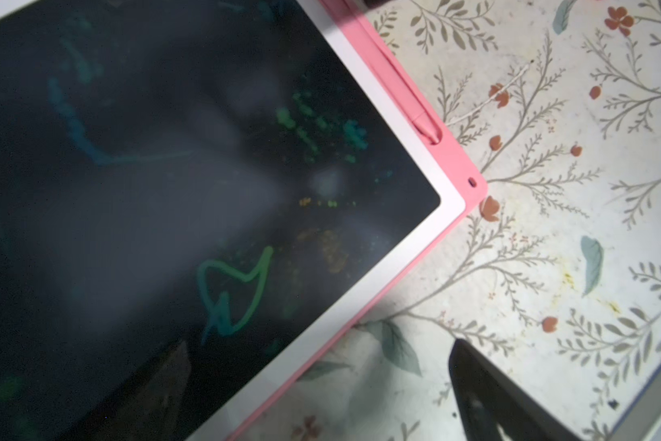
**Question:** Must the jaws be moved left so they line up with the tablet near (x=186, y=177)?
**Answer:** Yes

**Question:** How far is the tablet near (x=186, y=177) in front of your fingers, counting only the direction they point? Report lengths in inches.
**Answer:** 1.5 inches

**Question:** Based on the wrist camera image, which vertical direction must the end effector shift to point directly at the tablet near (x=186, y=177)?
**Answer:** Up

